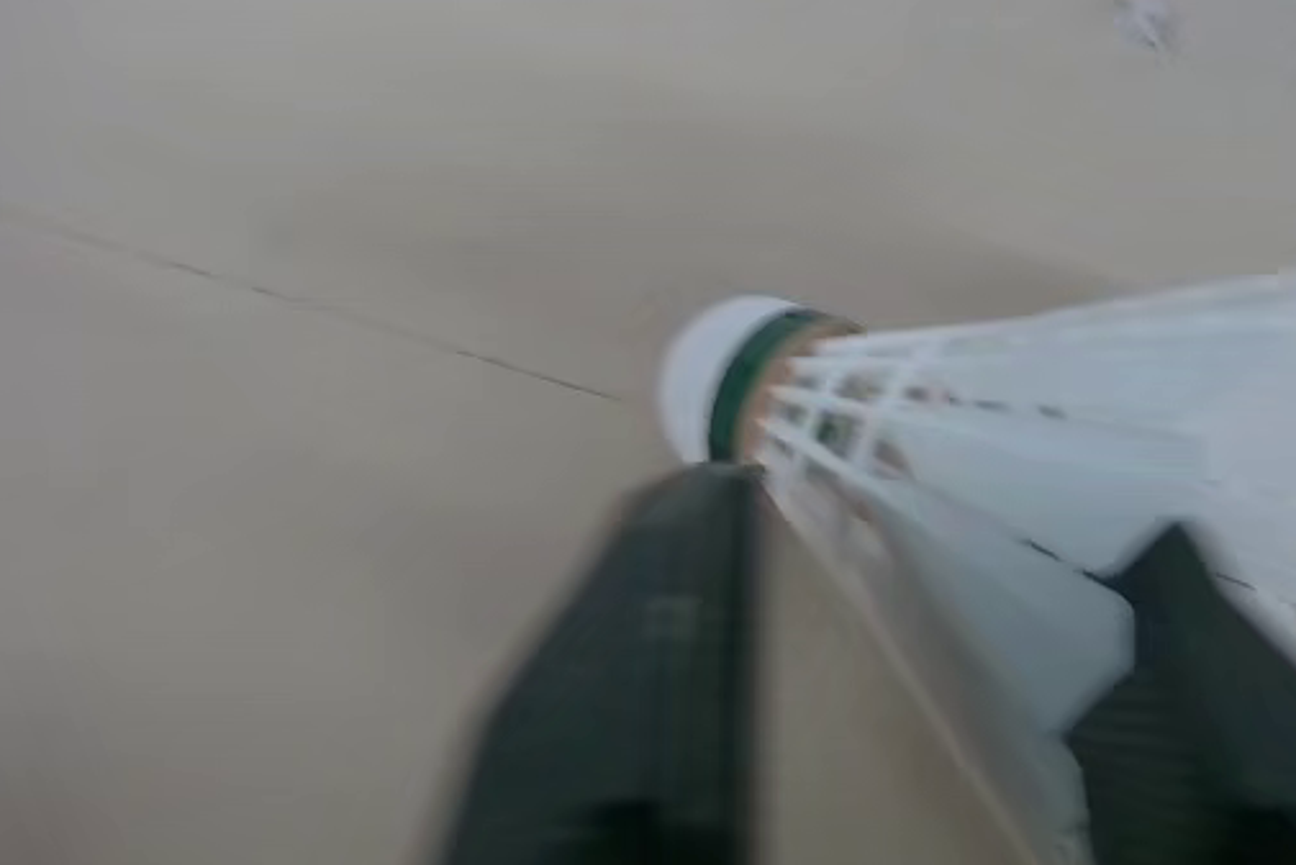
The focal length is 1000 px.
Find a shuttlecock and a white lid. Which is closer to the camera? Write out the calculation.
Shuttlecock: pixel (971, 473), depth ≈ 8.8 cm
White lid: pixel (709, 345), depth ≈ 11.7 cm
Depths: 8.8 < 11.7
Closer: shuttlecock
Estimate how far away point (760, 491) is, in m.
0.087
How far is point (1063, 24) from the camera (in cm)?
17.5
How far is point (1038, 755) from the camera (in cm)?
7.0
